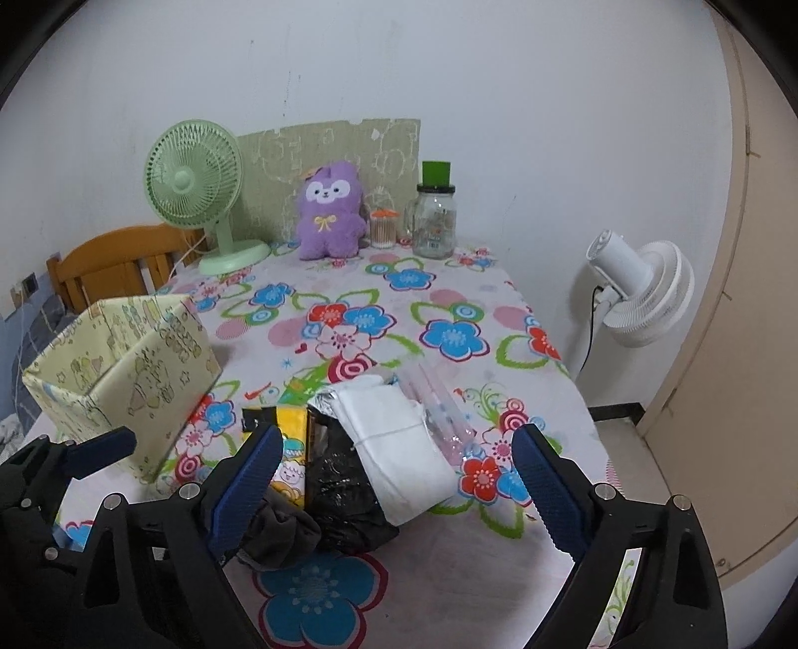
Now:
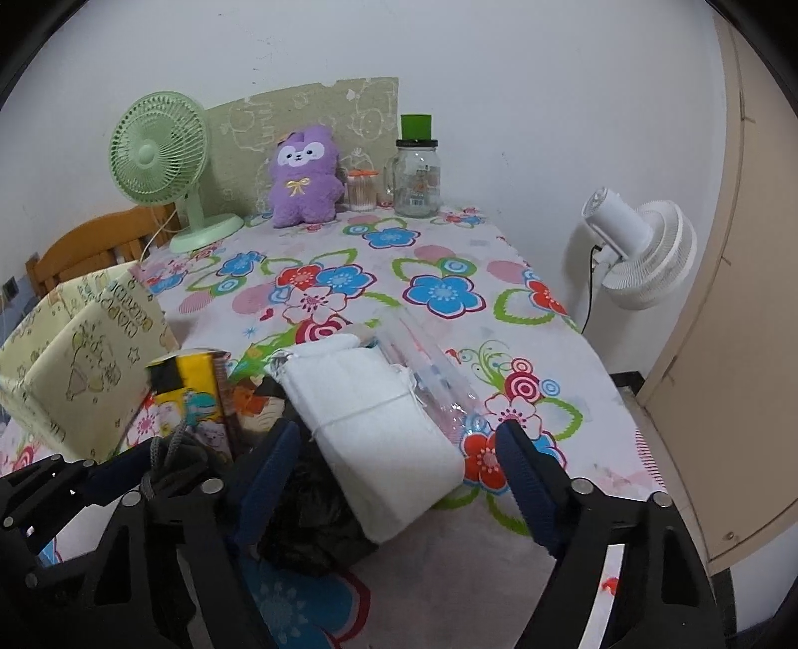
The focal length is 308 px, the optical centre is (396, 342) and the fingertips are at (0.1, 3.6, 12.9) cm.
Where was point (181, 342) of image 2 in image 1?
[222, 366]
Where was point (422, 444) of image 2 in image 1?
[432, 464]
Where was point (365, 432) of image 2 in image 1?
[392, 448]
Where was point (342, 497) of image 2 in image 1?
[373, 494]
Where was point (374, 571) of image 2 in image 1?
[392, 557]
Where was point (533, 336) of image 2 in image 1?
[528, 379]
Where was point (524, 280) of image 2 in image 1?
[525, 326]
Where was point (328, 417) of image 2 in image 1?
[367, 434]
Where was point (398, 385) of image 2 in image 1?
[415, 416]
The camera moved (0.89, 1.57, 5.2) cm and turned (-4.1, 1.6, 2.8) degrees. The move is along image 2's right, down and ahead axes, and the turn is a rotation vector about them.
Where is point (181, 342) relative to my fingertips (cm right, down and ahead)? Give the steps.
Same point in image 1: (222, 366)
Lens distortion: too large to triangulate
Depth by eye ≈ 25.2 cm
Right of the camera ≈ -21.4 cm
Down from the camera ≈ 0.0 cm
Offset = (right, down, depth) - fingertips = (-21.4, 0.0, 25.2) - (0.1, 3.6, 12.9) = (-21.5, -3.6, 12.3) cm
Would the fingertips close on that exact spot? no
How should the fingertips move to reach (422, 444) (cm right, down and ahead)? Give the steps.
Same point in image 1: (432, 464)
Lens distortion: small
Without the rotation = (432, 464) rotated by (4.1, -1.6, -2.8) degrees = (428, 437)
Shift in y = 437 - 444 = -7 px, too small to triangulate
Depth by eye ≈ 13.3 cm
Right of the camera ≈ 1.2 cm
Down from the camera ≈ 4.6 cm
Offset = (right, down, depth) - fingertips = (1.2, 4.6, 13.3) - (0.1, 3.6, 12.9) = (1.1, 1.0, 0.4) cm
Would the fingertips close on that exact spot? maybe
